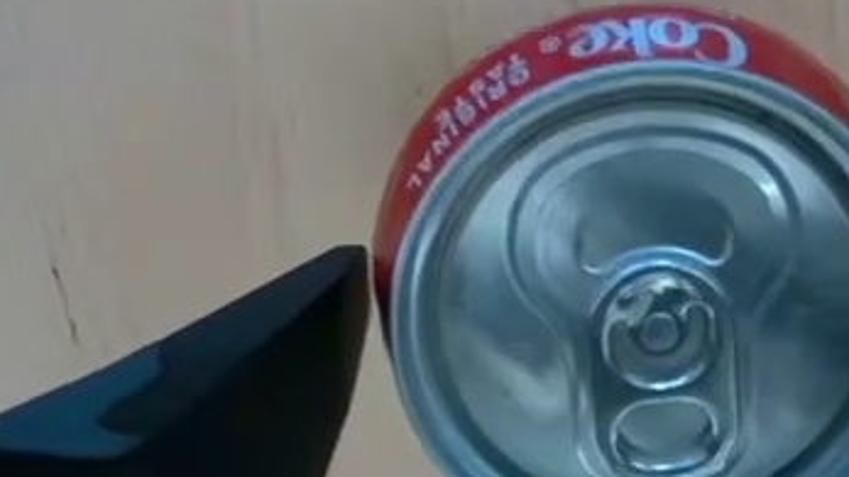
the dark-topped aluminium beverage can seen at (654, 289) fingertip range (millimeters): 22
